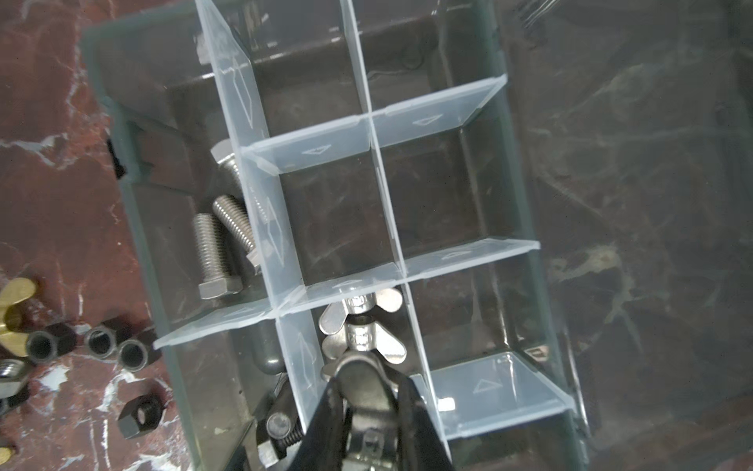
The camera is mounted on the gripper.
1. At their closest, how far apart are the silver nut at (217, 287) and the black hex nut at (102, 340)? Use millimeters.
76
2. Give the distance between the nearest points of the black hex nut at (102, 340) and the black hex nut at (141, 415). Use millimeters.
31
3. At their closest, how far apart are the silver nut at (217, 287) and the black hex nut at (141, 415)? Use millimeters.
87
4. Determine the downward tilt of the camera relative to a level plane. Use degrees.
88
